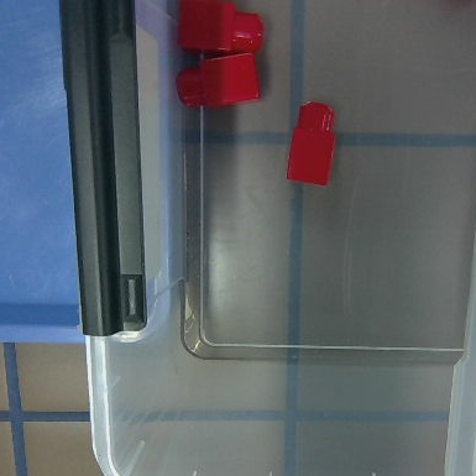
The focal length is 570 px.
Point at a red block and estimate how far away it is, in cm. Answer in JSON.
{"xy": [312, 141], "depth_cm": 41.3}
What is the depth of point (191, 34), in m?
0.392
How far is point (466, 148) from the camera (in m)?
0.453
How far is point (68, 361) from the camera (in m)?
0.490
